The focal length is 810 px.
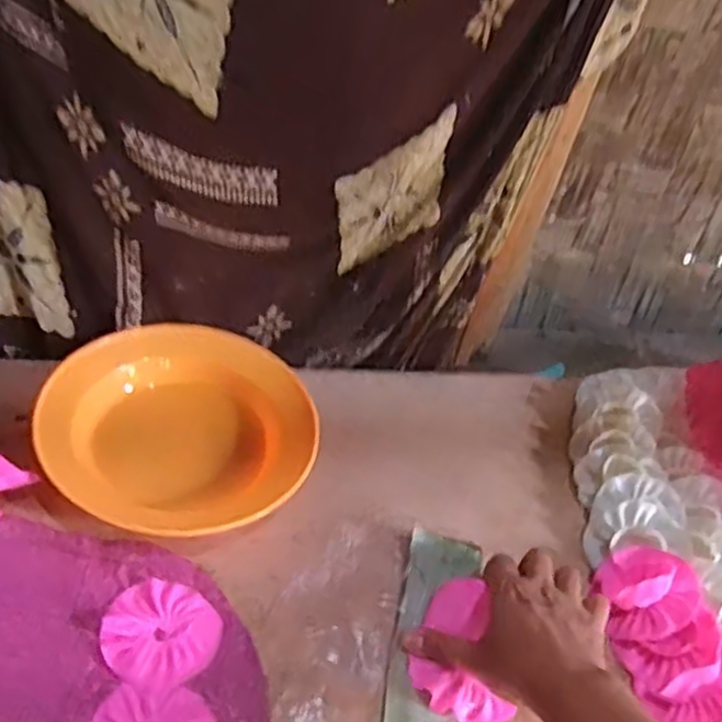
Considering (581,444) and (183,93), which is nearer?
(183,93)

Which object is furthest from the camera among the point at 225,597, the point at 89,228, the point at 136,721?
the point at 89,228

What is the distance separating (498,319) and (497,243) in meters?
0.195

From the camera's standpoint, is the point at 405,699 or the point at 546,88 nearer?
the point at 405,699

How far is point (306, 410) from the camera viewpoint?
68.3 cm

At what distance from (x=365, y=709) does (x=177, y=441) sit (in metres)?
0.263

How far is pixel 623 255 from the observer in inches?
37.33

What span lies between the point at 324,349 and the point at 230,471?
0.162 meters

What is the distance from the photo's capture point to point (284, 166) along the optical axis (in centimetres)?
63.3

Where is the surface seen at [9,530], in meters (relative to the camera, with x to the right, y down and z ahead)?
(-0.259, 0.125, 0.580)

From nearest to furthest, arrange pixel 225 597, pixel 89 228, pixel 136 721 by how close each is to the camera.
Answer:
pixel 136 721
pixel 225 597
pixel 89 228

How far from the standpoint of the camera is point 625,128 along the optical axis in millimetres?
841

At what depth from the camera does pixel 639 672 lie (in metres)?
0.600

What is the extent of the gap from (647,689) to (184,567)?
34.8 centimetres

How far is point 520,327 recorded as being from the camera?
99.5 centimetres

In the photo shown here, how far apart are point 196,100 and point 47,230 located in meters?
0.170

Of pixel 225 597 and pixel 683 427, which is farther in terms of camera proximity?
pixel 683 427

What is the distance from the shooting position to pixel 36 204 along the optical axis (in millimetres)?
630

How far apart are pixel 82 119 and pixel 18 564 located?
0.322 metres

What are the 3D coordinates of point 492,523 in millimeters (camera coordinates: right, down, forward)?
(110, 137, 685)

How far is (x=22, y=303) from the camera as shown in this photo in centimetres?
68.5

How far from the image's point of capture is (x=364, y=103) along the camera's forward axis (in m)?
0.610

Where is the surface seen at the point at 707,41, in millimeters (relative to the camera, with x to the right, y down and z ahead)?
(315, -292, 780)
